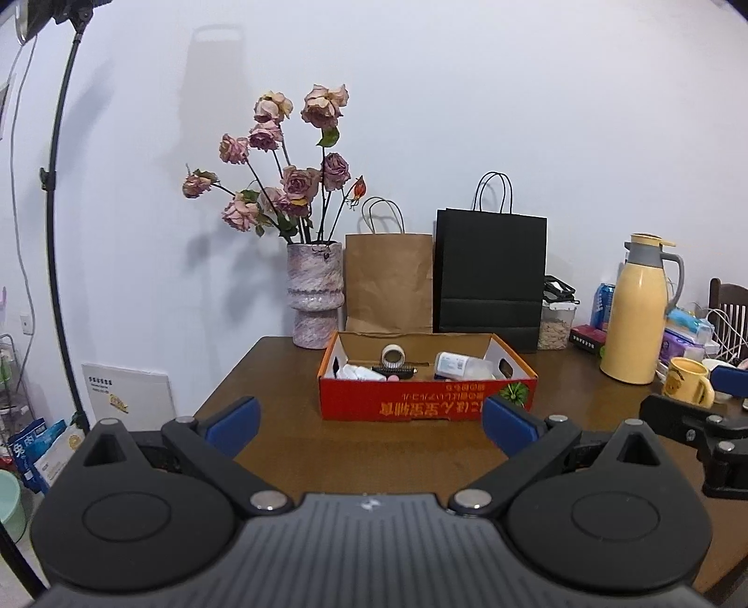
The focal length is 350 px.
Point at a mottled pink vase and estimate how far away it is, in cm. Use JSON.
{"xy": [315, 267], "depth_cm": 73.2}
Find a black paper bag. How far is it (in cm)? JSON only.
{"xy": [489, 258], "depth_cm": 74.3}
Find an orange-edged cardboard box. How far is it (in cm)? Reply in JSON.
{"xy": [421, 397], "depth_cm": 48.3}
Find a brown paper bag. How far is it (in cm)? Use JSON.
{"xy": [388, 269], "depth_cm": 79.8}
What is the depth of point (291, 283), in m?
0.757
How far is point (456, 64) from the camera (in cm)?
72.2
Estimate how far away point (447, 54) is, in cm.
71.5
